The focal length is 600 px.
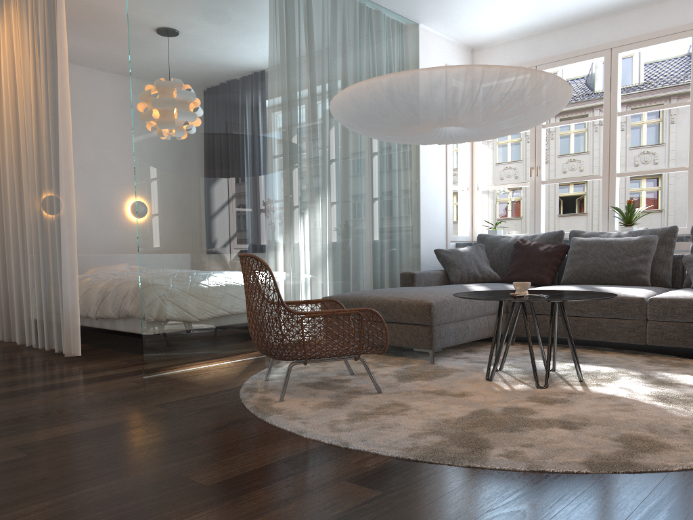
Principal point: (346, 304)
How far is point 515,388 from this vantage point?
3.03m

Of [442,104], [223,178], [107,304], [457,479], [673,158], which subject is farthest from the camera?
[673,158]

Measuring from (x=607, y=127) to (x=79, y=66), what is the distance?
212 inches

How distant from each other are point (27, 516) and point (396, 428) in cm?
131

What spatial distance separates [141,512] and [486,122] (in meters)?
2.78

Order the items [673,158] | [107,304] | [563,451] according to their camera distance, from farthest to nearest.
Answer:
1. [673,158]
2. [107,304]
3. [563,451]

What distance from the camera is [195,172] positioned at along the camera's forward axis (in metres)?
3.74

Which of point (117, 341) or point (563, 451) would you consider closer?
point (563, 451)

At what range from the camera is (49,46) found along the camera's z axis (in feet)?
13.1

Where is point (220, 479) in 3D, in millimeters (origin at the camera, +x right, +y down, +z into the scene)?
(-398, 550, 1886)

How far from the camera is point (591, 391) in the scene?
2933 millimetres

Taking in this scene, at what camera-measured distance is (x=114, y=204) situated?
679cm

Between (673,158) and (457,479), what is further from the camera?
(673,158)

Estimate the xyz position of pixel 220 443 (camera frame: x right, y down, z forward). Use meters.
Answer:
(-0.47, 0.52, 2.26)

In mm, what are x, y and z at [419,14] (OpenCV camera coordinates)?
(642, -2537, 5230)

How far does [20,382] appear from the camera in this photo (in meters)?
3.47

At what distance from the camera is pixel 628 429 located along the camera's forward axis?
91.3 inches

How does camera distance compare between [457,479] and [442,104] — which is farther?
[442,104]

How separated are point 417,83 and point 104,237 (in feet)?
15.7

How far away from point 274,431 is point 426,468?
710 millimetres

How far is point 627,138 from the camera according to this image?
56.4 m

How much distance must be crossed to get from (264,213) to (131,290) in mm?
1118

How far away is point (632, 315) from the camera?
3862mm
